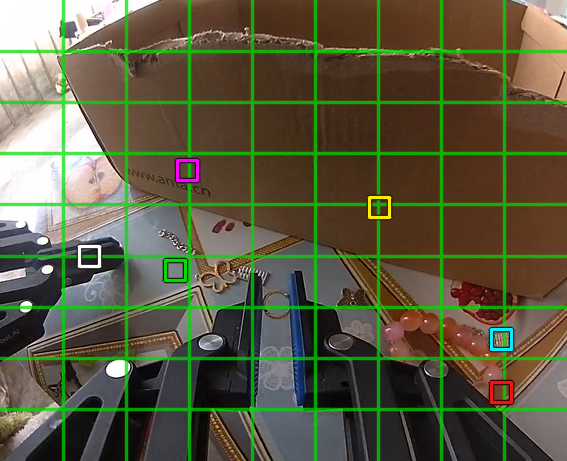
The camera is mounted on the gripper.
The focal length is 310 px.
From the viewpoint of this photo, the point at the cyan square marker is 113 millimeters away.
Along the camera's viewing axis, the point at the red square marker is 97 millimeters out.
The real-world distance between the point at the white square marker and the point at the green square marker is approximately 50 millimeters.
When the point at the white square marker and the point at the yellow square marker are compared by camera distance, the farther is the point at the white square marker.
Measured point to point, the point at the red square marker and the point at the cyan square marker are 27 millimeters apart.
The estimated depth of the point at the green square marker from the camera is 157 millimeters.
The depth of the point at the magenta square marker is 150 millimeters.
